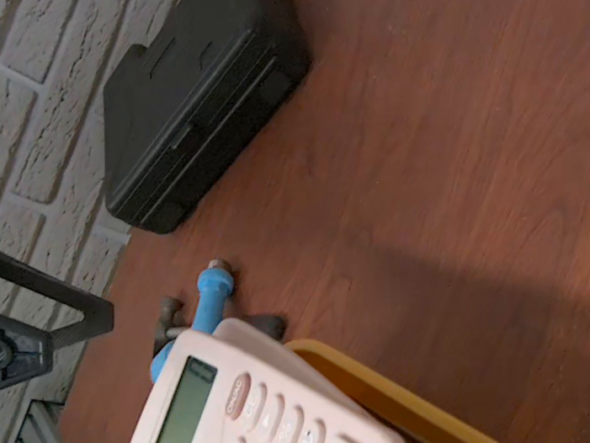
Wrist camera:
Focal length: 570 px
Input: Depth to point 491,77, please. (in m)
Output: 0.341
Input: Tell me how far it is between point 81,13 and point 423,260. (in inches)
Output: 20.9
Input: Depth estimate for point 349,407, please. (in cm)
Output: 18.4
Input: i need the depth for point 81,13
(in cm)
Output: 71.3
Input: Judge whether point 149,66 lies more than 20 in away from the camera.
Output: yes
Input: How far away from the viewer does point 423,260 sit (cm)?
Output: 33.3
